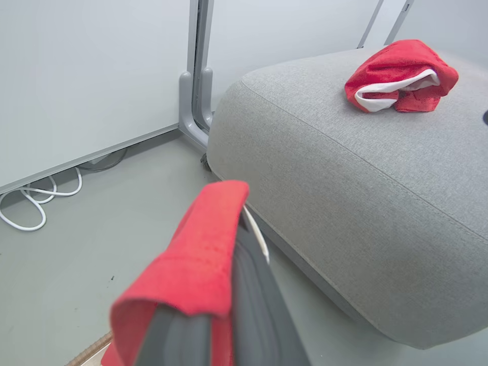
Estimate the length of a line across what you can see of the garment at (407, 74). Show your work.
Real span: about 11.7 cm
Edges: (377, 111), (430, 48)
Span in pixels = sqrt((430 - 377)^2 + (111 - 48)^2) = 82 px
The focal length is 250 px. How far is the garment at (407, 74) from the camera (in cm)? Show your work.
Distance from the camera = focal length * real span / span in pixels = 250 * 11.7 / 82 = 35.7 cm
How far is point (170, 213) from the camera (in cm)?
63.9
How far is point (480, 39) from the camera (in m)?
0.954
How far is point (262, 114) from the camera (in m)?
0.439
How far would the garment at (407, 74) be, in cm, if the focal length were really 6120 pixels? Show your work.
Distance from the camera = focal length * real span / span in pixels = 6120 * 11.7 / 82 = 873.2 cm
